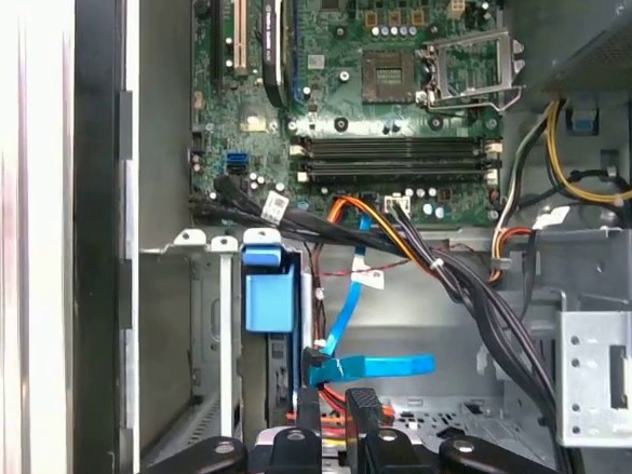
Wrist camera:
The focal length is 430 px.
<question>8 cm — is point (251, 237) closer than that to the camera? (Y/N)</question>
<answer>N.</answer>
<question>Tell me if point (252, 294) is nearer to the camera than 10 cm. (Y/N)</question>
<answer>N.</answer>
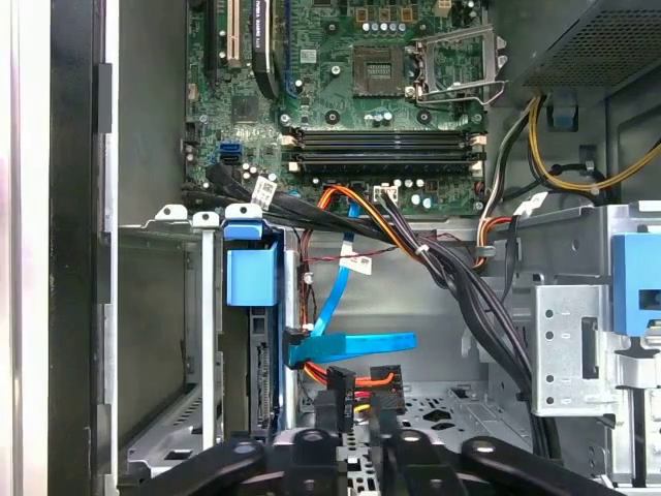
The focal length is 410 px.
<question>70 cm — is point (301, 90) closer than that to the camera? (Y/N)</question>
<answer>Y.</answer>
<question>Tell me if point (421, 251) is nearer to the camera than 40 cm. (Y/N)</question>
<answer>Y.</answer>
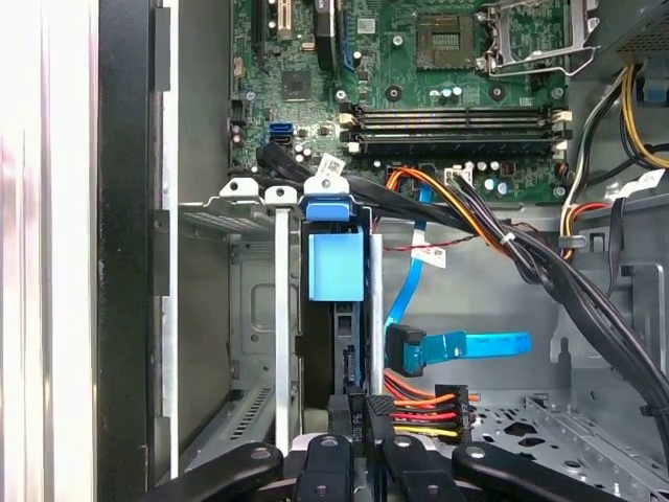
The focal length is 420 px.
<question>55 cm — is point (547, 164) closer than that to the camera? (Y/N)</question>
<answer>Y.</answer>
<question>Tell me if point (29, 39) is nearer to the camera than 65 cm. (Y/N)</question>
<answer>Y.</answer>
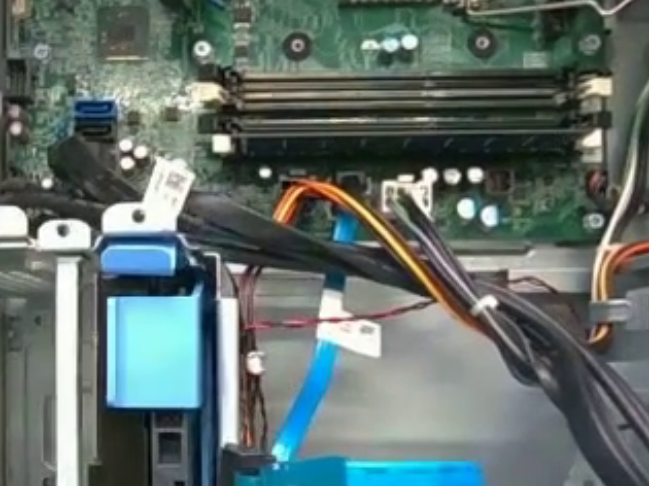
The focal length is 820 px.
<question>30 cm — is point (122, 349) closer than that to the camera? (Y/N)</question>
<answer>Y.</answer>
<question>Tell me if point (629, 357) is nearer to the camera than 51 cm. (Y/N)</question>
<answer>Y.</answer>
